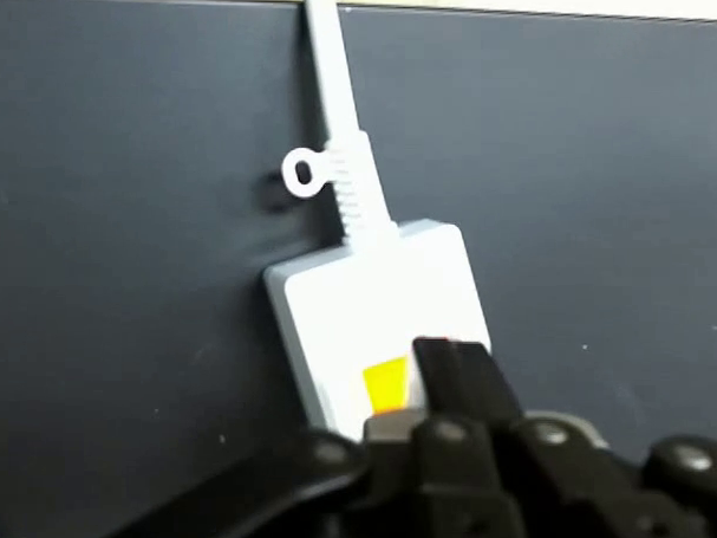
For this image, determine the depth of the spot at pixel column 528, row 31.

274 millimetres

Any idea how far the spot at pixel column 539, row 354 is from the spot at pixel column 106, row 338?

136 millimetres

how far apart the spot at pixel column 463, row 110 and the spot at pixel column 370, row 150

41 millimetres

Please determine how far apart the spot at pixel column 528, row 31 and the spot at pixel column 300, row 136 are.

78 millimetres

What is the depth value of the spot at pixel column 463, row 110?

270 millimetres

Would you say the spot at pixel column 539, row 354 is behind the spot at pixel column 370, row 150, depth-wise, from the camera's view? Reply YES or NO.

YES

